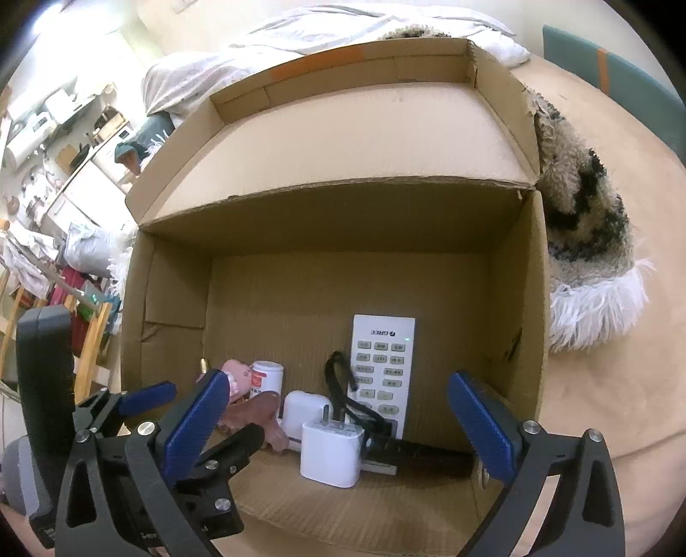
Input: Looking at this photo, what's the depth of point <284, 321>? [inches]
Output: I'd estimate 8.9 inches.
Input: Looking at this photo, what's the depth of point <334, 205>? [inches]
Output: I'd estimate 5.3 inches.
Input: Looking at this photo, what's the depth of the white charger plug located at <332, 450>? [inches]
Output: I'd estimate 6.0 inches.
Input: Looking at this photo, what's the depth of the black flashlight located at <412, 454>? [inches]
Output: I'd estimate 5.8 inches.
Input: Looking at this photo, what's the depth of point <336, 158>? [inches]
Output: I'd estimate 4.9 inches.
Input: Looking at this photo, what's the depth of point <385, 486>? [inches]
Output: I'd estimate 5.8 inches.
